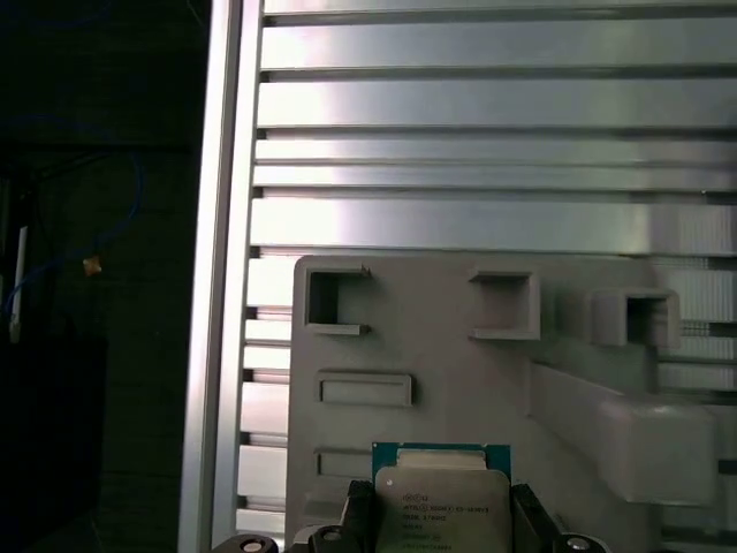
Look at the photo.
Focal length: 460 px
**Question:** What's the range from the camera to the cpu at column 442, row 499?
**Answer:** 12 cm

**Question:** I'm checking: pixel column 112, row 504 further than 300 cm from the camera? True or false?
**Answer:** false

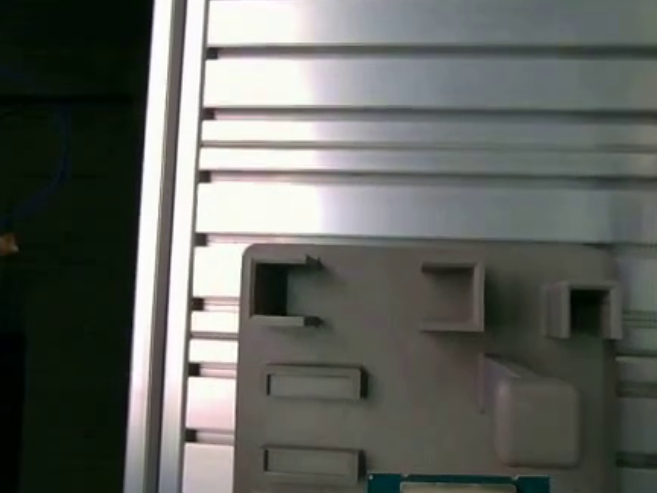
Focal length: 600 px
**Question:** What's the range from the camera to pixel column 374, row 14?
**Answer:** 37 cm

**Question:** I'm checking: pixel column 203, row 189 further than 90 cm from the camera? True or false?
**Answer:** false

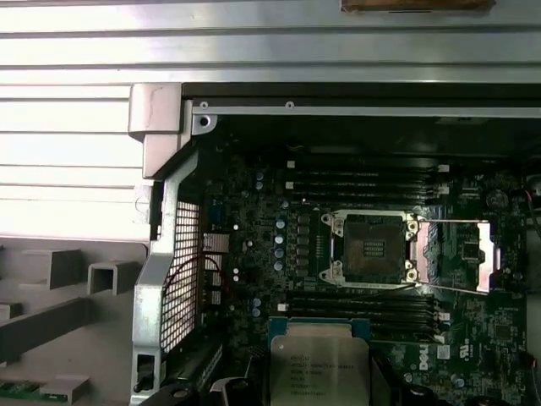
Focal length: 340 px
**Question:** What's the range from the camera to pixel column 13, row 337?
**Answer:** 26 cm

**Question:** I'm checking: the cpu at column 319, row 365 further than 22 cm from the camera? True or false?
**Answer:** false

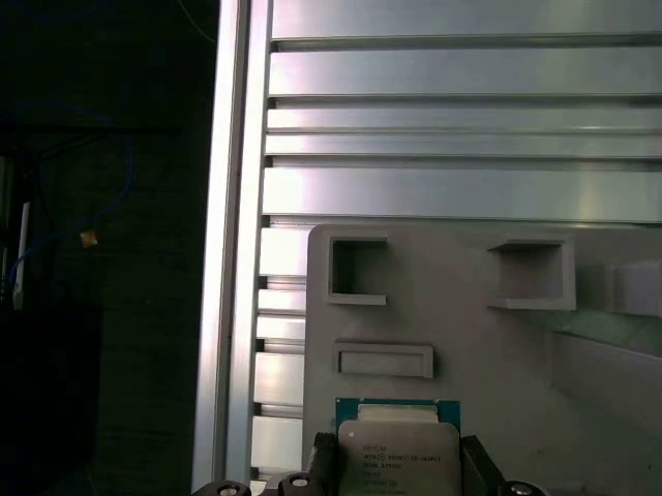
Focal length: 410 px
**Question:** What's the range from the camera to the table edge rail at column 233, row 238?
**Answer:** 27 cm

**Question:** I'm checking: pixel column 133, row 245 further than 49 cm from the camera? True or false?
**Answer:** true

